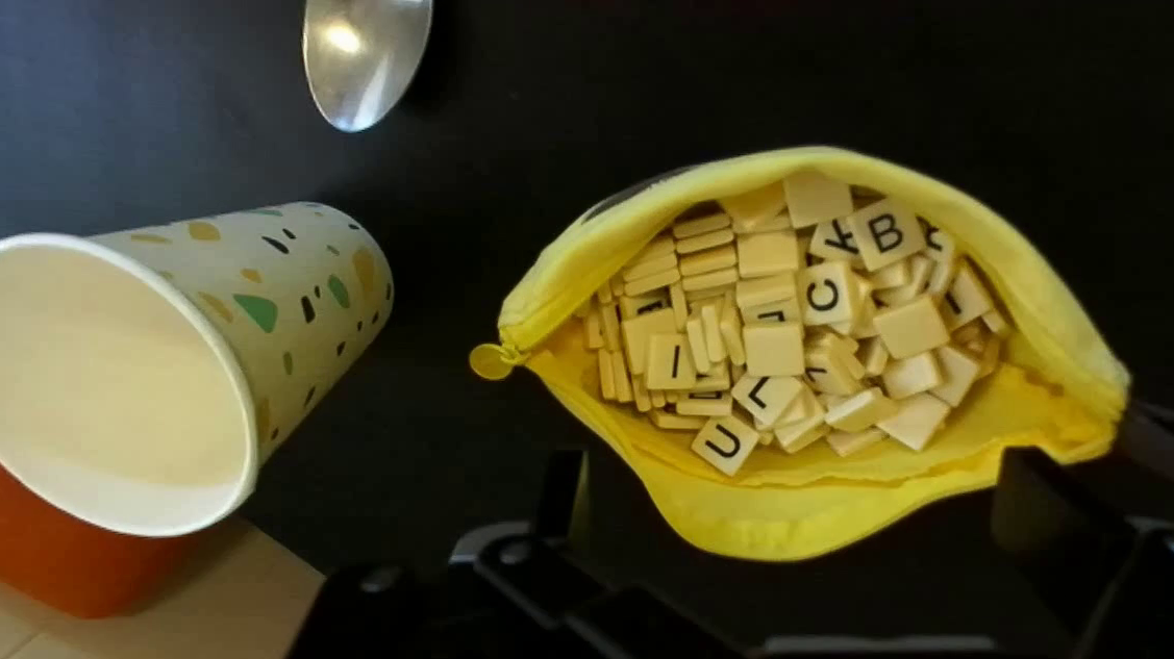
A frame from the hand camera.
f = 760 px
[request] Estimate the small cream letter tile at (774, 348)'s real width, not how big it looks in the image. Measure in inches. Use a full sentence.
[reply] Measured across, the small cream letter tile at (774, 348) comes to 0.7 in.
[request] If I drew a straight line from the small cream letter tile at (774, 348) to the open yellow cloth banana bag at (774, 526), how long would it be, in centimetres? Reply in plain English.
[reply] Straight-line distance, the small cream letter tile at (774, 348) to the open yellow cloth banana bag at (774, 526): 5.9 cm.
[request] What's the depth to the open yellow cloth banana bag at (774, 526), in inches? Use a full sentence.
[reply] The estimated depth of the open yellow cloth banana bag at (774, 526) from the camera is 9.9 in.
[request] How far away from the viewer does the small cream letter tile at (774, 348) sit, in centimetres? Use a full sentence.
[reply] The estimated depth of the small cream letter tile at (774, 348) from the camera is 24.8 cm.
